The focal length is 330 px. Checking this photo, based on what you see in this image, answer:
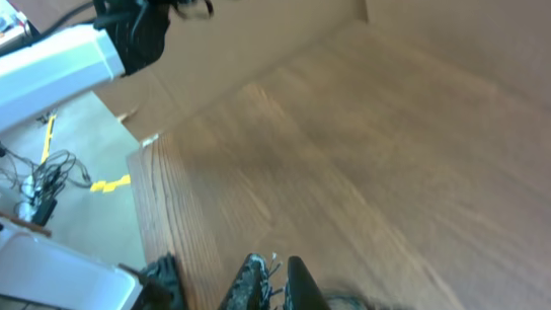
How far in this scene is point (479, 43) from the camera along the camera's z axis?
657 millimetres

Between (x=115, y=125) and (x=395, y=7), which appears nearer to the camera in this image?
(x=395, y=7)

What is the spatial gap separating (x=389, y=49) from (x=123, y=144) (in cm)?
237.6

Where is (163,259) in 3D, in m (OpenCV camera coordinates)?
(-0.217, 0.203, 0.642)

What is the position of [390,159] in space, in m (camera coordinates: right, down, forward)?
(0.225, 0.009, 0.639)

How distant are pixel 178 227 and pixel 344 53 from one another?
63.5 cm

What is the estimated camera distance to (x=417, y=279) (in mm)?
484

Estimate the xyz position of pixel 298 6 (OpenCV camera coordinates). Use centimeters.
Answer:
(6.5, -42.2, 92.7)

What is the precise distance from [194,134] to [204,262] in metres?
0.391

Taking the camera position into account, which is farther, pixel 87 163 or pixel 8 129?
pixel 87 163

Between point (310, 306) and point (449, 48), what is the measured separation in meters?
0.827

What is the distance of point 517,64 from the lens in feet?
1.995

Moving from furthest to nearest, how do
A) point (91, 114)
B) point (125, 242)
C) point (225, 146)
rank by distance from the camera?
point (91, 114)
point (125, 242)
point (225, 146)

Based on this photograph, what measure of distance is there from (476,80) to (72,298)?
31.53 inches

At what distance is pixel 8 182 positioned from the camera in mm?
2762

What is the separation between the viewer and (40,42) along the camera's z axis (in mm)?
315

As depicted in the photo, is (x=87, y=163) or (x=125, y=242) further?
(x=87, y=163)

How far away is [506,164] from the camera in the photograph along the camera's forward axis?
551mm

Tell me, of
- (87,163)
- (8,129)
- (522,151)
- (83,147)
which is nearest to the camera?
(8,129)

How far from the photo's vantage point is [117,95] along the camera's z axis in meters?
0.852

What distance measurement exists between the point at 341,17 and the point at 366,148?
531 mm

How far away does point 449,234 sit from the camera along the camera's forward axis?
50.9 centimetres

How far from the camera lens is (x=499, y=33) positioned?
1.982 feet
